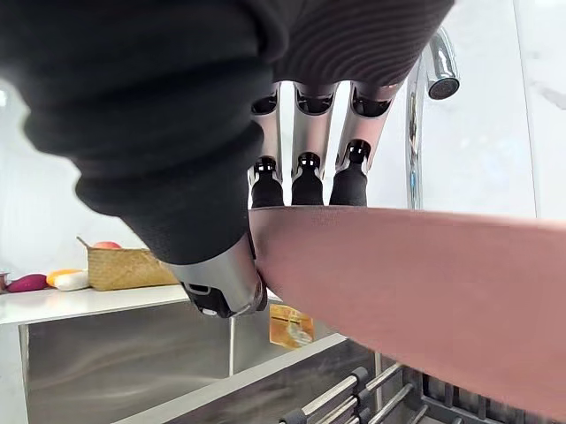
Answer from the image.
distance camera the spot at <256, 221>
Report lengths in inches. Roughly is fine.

4 in

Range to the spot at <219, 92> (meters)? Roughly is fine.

0.05 m

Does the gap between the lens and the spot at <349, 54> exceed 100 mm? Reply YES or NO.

NO

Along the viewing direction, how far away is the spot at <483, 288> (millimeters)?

57 mm

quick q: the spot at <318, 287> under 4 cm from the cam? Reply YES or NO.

NO

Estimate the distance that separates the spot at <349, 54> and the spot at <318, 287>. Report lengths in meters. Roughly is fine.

0.07 m

